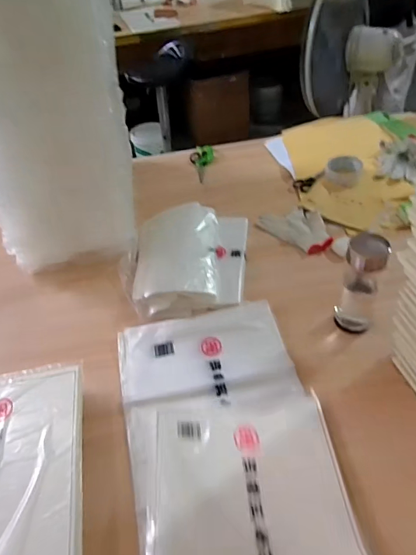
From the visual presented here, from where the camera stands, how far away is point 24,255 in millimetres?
941

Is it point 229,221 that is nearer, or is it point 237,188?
point 229,221

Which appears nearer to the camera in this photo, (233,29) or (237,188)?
(237,188)

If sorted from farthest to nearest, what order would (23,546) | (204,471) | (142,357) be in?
(142,357), (204,471), (23,546)

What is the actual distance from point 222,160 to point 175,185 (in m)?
0.175

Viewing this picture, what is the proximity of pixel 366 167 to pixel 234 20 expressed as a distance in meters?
1.604

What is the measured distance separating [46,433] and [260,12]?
98.43 inches

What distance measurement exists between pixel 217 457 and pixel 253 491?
2.67 inches

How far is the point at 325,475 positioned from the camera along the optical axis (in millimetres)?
604

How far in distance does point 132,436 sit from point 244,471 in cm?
18.6

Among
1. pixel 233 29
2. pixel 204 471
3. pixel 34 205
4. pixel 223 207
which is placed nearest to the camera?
pixel 204 471

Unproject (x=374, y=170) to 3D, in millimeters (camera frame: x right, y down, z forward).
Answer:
(430, -277, 1109)

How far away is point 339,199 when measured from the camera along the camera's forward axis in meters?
1.042

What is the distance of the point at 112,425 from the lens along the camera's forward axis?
697mm

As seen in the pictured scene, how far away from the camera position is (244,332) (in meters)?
0.803

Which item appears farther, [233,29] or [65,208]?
[233,29]

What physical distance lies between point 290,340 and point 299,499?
0.271m

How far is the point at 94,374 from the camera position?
2.499ft

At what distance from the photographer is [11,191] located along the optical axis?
83.3 cm

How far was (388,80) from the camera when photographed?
2273mm

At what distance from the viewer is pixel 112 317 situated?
857 millimetres

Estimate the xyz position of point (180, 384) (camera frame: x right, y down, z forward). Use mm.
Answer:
(-48, 182, 731)

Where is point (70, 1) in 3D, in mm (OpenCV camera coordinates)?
(-206, -413, 608)
